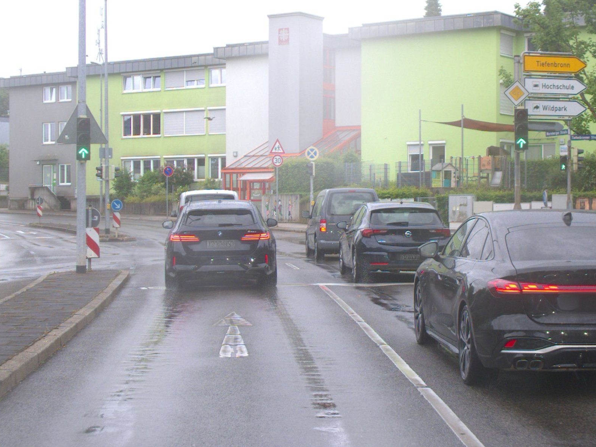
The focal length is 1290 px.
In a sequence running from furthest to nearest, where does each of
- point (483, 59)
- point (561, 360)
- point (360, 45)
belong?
1. point (360, 45)
2. point (483, 59)
3. point (561, 360)

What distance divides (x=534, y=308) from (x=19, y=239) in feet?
58.0

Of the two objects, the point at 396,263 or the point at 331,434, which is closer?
the point at 331,434

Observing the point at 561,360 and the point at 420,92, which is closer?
the point at 561,360

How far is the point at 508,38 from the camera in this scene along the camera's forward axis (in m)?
70.6

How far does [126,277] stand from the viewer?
74.6ft

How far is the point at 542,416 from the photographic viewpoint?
9.34 metres

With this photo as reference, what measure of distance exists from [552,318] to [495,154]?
6232 centimetres

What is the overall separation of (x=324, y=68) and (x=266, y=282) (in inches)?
2256

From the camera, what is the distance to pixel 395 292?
2218cm

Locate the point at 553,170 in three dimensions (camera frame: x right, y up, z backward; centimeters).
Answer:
(1356, 278, -6865)

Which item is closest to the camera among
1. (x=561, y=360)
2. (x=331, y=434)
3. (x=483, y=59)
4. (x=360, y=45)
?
(x=331, y=434)

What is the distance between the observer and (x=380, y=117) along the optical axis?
75.2m

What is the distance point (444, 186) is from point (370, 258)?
37.9m

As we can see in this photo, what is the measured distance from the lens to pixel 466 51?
2837 inches

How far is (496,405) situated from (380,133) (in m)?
66.1

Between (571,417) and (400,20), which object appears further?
(400,20)

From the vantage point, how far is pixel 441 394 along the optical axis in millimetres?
10041

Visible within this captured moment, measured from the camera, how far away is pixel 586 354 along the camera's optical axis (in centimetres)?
941

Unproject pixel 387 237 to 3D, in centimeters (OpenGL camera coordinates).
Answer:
(155, -24, -2232)

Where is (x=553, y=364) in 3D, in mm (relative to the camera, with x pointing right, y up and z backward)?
(1884, -1036, -9567)

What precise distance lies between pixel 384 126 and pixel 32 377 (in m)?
65.1

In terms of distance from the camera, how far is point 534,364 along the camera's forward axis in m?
9.52
